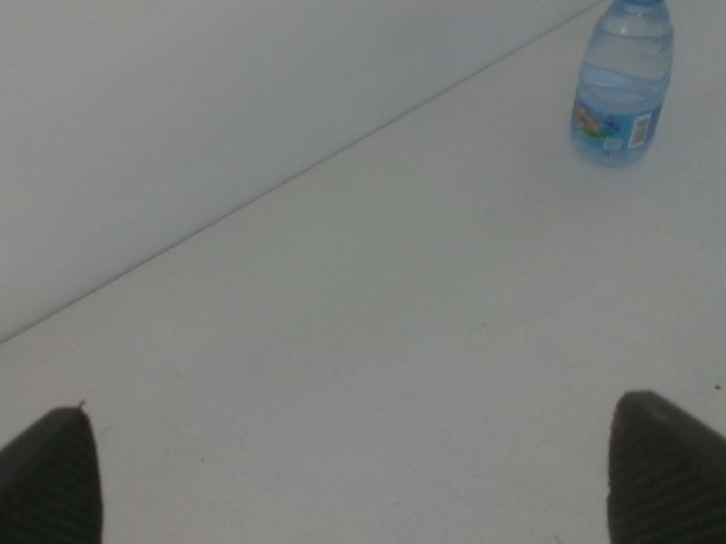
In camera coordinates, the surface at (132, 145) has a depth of 0.605 m.
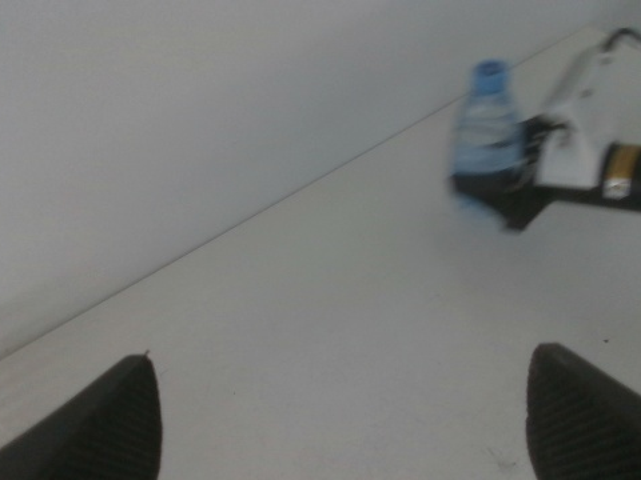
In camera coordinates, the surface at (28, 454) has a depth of 0.082 m.
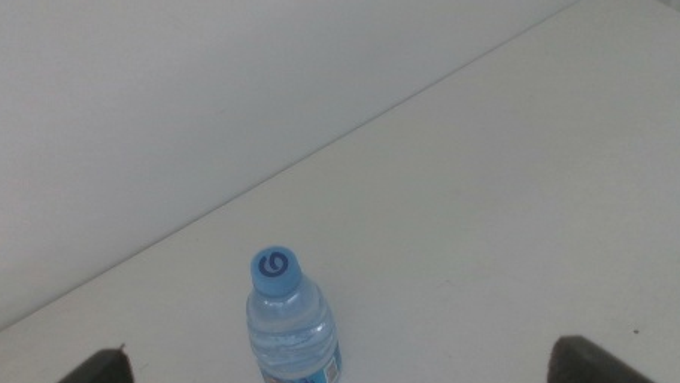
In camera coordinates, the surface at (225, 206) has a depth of 0.713 m.
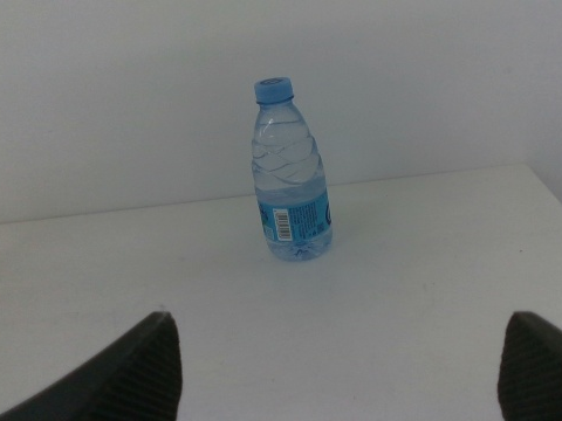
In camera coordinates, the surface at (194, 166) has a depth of 0.655 m.
